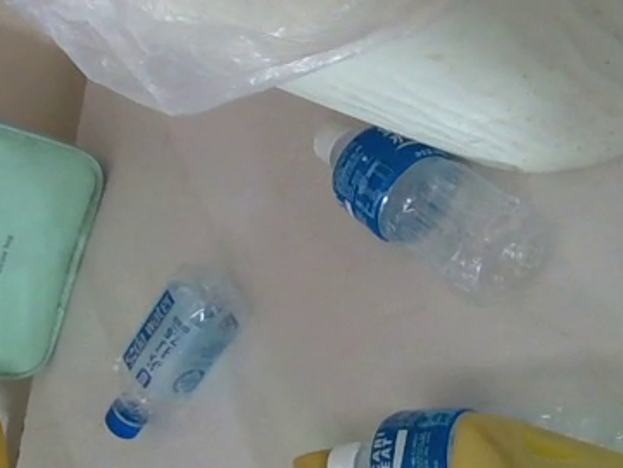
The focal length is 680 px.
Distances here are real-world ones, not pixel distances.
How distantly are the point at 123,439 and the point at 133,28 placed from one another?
448 millimetres

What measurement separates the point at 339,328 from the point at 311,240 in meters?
0.071

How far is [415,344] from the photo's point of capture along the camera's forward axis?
0.440 meters

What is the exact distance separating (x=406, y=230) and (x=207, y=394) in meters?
0.246

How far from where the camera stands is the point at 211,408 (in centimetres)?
54.4

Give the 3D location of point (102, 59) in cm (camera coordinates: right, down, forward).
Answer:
(-6.8, -5.7, 21.3)

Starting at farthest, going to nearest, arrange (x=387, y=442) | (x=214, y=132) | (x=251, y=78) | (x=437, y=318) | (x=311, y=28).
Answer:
(x=214, y=132)
(x=437, y=318)
(x=387, y=442)
(x=251, y=78)
(x=311, y=28)

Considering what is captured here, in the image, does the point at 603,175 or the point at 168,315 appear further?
the point at 168,315

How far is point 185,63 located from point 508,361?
0.907 ft

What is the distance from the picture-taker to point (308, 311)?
0.500m

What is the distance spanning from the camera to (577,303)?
384 millimetres

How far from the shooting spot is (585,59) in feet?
0.904

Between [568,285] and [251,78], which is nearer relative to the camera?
[251,78]

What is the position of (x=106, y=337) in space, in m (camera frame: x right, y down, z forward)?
(-0.204, 0.103, 0.658)

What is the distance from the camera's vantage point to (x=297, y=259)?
1.691 feet

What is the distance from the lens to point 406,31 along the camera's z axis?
0.675ft

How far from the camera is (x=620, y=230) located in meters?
0.377

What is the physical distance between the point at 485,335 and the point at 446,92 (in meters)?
0.185

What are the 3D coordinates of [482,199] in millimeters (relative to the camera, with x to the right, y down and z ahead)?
(90, -19, 377)

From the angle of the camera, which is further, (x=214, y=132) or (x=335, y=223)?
(x=214, y=132)

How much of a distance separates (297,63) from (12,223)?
0.523 m

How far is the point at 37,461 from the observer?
0.699 meters

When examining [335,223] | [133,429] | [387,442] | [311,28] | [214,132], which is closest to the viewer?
[311,28]
